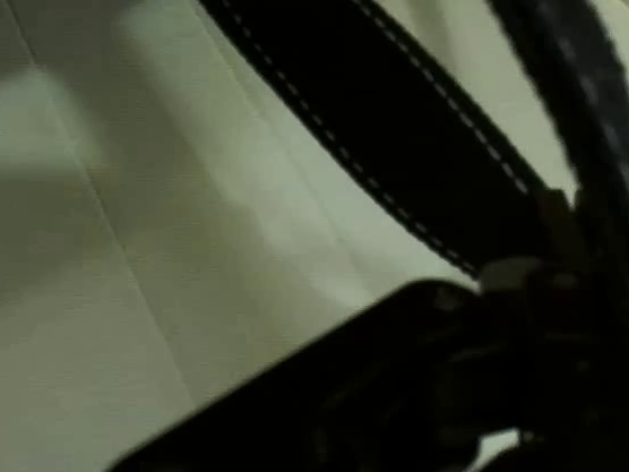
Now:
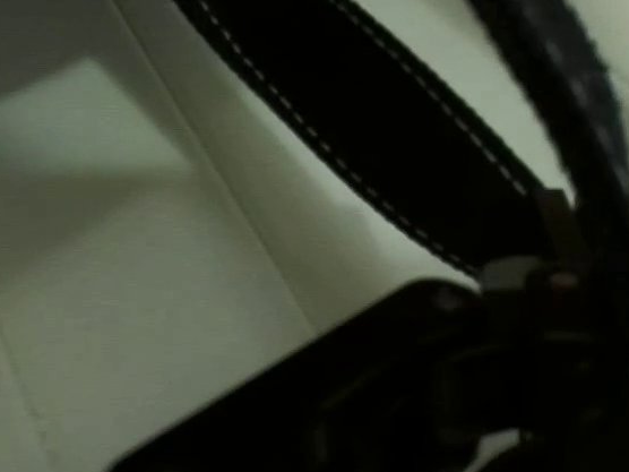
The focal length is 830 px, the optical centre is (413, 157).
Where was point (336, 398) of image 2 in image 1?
on the gripper
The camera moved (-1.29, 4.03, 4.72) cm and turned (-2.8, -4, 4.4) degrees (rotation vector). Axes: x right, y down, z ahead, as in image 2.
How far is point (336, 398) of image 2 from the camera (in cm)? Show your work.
Same point in image 1: it moves with the camera, so can't triangulate
Estimated depth ~ 9.8 cm
